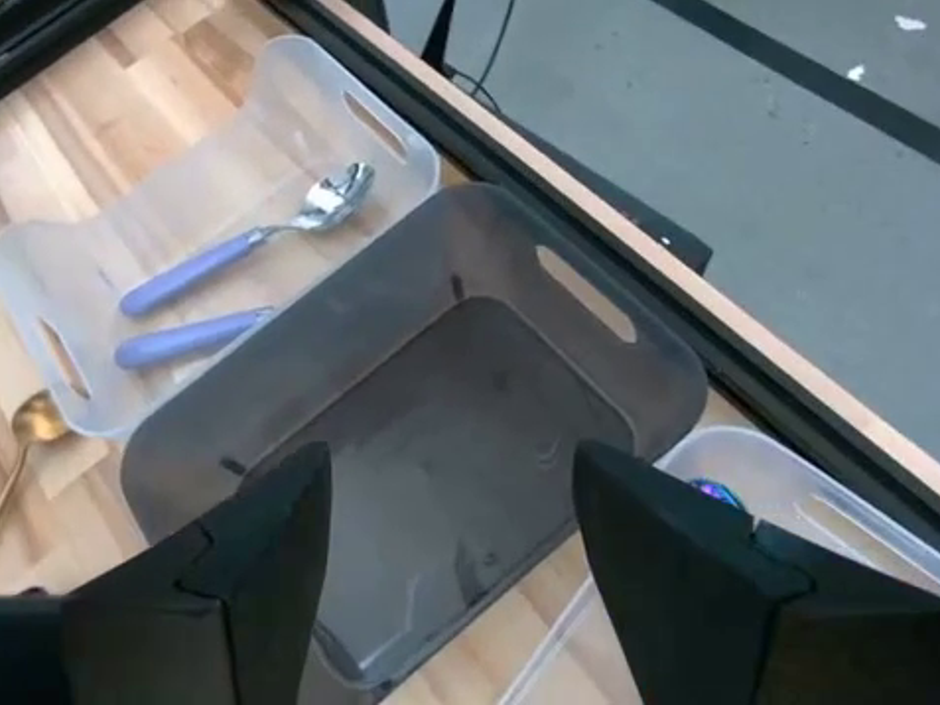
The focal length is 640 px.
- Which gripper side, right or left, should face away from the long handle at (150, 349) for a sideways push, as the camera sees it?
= right
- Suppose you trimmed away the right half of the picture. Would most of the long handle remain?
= yes
